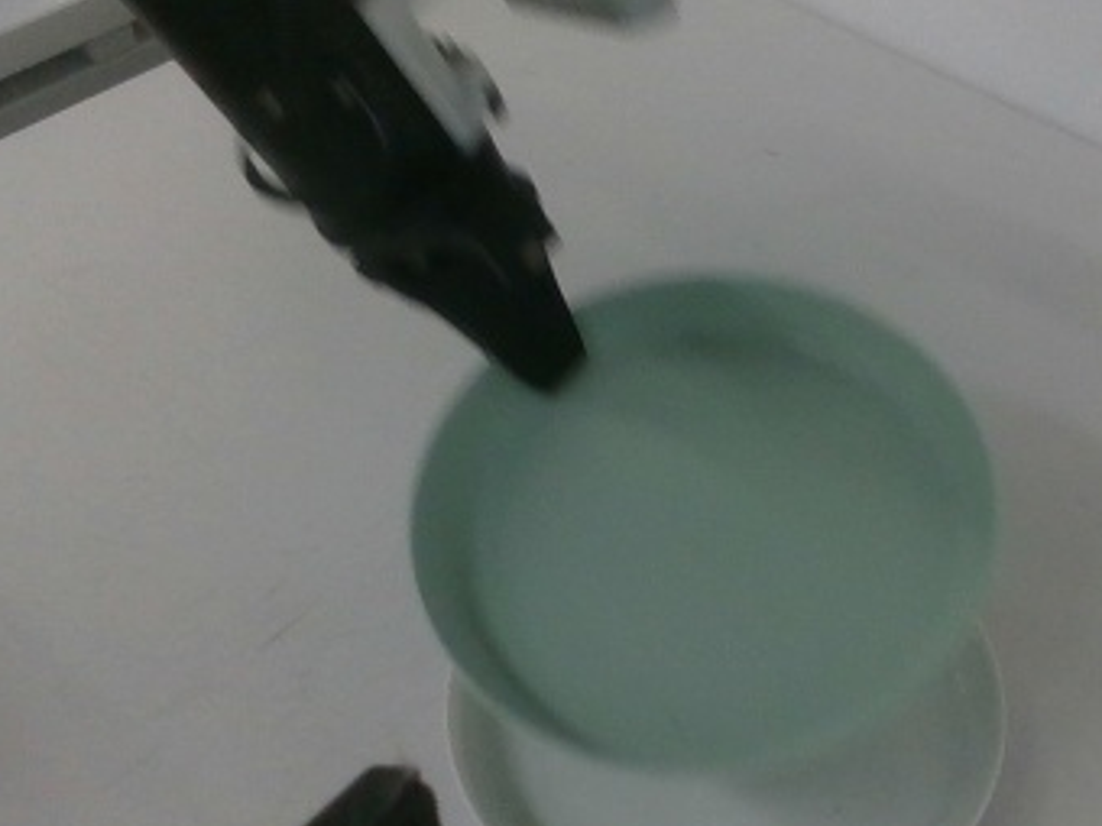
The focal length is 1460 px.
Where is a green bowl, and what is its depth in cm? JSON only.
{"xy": [704, 523], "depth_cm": 45.1}
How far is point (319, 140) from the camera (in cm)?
38.6
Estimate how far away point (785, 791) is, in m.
0.478
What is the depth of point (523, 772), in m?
0.482
